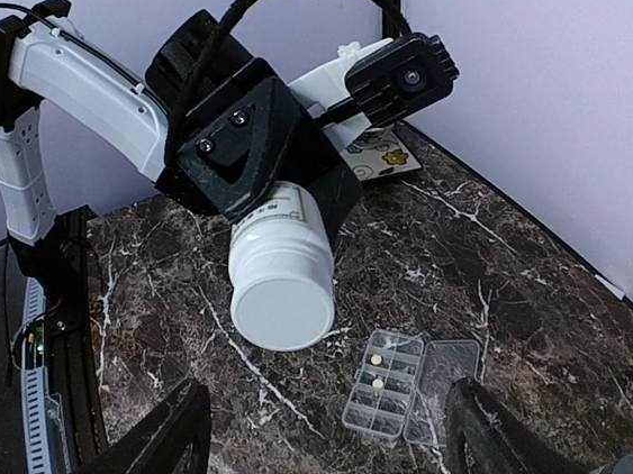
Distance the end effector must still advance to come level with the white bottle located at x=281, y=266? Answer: 21 millimetres.
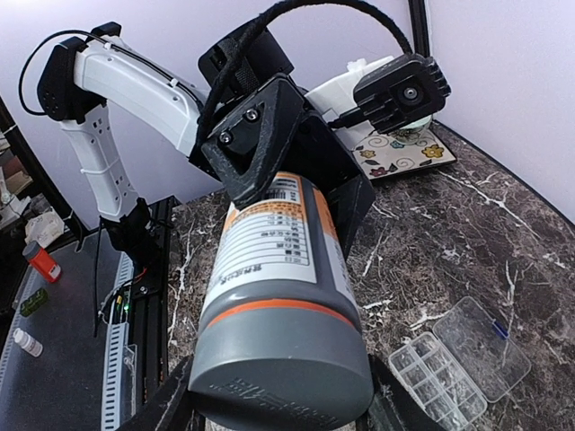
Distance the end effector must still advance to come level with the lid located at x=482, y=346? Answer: 144 millimetres.
